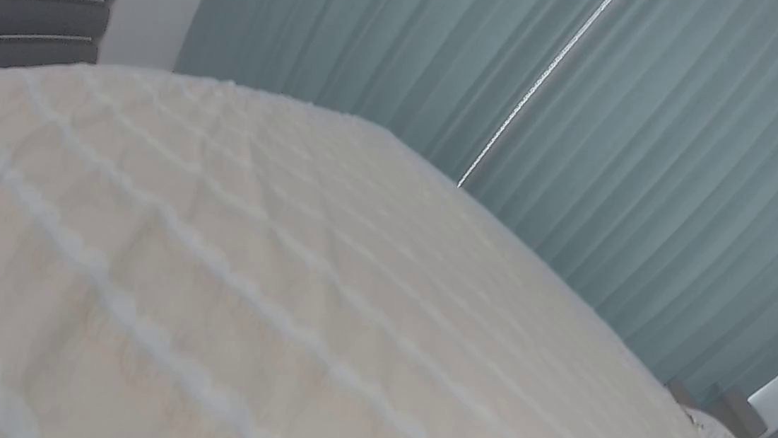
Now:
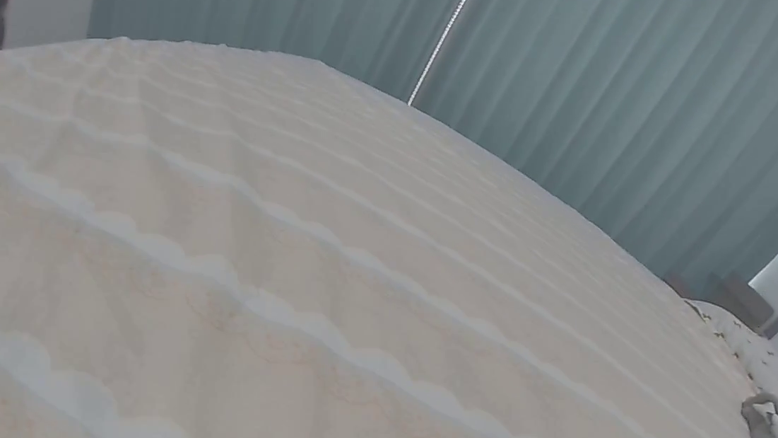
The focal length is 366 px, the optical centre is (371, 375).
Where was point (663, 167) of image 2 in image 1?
[683, 279]
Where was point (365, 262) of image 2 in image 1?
[409, 347]
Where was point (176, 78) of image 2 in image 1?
[276, 143]
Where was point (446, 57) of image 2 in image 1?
[502, 147]
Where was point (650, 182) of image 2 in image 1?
[669, 291]
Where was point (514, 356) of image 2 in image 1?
[503, 436]
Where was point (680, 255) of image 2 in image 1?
[687, 364]
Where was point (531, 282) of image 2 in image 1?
[531, 378]
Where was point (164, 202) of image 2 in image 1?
[278, 275]
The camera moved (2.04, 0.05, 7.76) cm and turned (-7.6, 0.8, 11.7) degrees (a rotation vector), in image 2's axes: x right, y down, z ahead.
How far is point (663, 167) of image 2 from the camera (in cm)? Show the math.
Same point in image 1: (683, 279)
Lens distortion: too large to triangulate
Estimated depth: about 107.0 cm
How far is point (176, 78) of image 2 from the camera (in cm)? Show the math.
Same point in image 1: (276, 143)
Lens distortion: too large to triangulate
Estimated depth: about 31.1 cm
